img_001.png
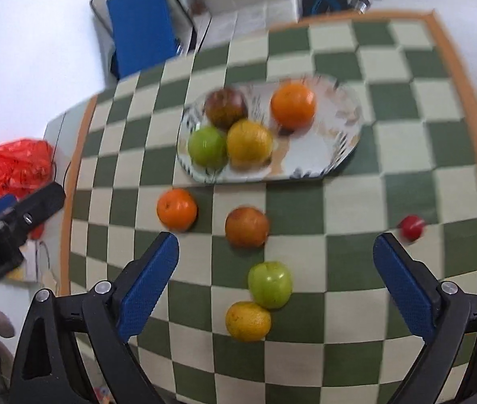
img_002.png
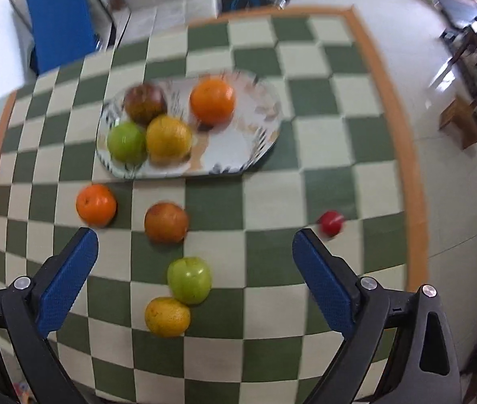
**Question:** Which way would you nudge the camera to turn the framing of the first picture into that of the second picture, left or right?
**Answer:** Right.

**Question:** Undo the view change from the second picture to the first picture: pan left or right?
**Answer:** Right.

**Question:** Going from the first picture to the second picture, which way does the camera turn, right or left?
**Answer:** Right.

